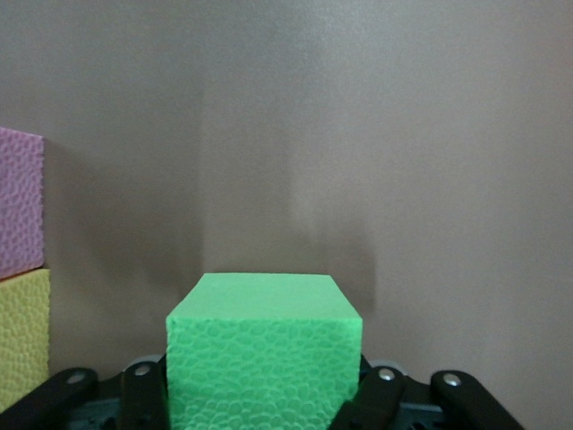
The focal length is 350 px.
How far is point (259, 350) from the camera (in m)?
0.10
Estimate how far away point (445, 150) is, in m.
0.17
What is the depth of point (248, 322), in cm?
10.1
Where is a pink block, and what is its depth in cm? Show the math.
Position in the image: (21, 148)
Edge pixels: (21, 132), (21, 271)
Span in pixels = 271 - 132 = 139 px
True span ≈ 5.9 cm
Depth = focal length × true span / span in pixels = 350 × 5.9 / 139 = 14.9 cm
